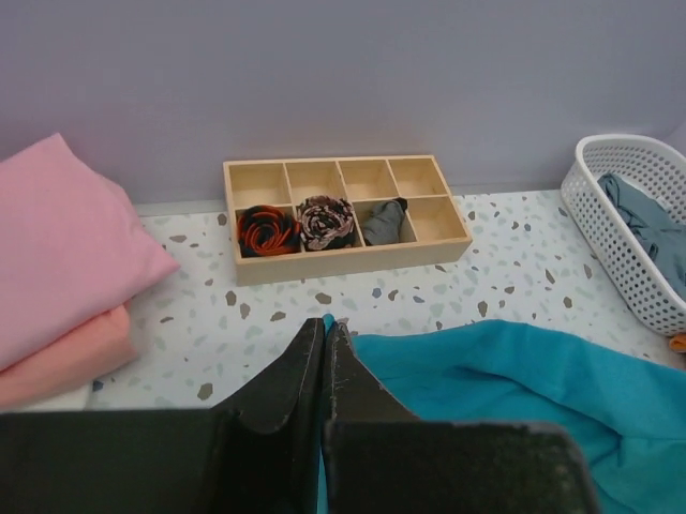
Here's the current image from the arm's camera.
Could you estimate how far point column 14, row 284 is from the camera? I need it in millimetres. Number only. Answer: 379
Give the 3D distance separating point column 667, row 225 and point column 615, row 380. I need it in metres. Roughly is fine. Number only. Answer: 0.49
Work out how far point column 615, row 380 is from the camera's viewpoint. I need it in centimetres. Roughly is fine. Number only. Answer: 33
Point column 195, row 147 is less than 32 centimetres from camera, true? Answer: no
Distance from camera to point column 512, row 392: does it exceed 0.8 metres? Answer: no
